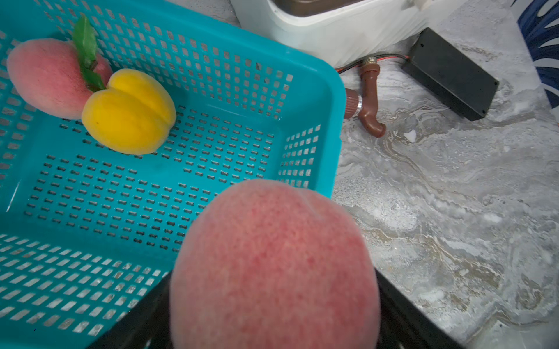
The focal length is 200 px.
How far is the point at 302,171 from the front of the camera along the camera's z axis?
0.650 feet

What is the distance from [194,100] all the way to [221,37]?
10.7 cm

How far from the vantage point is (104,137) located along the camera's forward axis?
0.179 metres

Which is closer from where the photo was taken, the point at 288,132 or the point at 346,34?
the point at 346,34

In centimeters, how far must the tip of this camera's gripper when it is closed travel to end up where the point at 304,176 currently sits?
10.5

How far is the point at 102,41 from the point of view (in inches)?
8.10

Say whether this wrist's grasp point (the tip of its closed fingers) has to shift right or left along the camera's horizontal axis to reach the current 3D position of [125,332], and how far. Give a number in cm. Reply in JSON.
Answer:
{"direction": "left", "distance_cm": 4.6}

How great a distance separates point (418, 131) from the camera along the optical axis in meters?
0.303

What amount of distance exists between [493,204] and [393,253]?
0.190 metres

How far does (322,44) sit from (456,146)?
0.930 feet

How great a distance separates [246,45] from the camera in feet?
0.556

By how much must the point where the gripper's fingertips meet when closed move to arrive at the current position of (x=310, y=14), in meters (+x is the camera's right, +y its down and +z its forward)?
(0.026, -0.155, 0.050)

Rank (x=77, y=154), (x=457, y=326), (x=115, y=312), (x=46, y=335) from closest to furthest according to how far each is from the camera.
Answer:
(x=46, y=335), (x=115, y=312), (x=77, y=154), (x=457, y=326)

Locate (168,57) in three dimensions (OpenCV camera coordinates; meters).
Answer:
(-0.111, -0.106, 0.205)

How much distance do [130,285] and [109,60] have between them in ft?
0.775

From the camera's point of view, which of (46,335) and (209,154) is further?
(209,154)

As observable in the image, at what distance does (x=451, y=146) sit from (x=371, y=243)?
0.199 meters

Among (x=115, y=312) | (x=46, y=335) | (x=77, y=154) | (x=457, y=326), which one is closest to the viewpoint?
(x=46, y=335)

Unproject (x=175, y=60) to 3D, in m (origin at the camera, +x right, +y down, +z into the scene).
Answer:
(-0.105, -0.103, 0.206)

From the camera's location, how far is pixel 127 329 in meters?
0.060

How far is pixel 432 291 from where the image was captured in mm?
279

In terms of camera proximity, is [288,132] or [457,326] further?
[457,326]

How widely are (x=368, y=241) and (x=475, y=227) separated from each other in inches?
7.10

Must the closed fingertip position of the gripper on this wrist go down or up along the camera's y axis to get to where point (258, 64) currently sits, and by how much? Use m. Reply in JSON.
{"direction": "up", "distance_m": 0.140}

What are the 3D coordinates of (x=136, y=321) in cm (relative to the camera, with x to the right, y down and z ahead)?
(-4.5, 4.8, 6.3)

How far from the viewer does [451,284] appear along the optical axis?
0.284 m

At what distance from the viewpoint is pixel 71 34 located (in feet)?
0.678
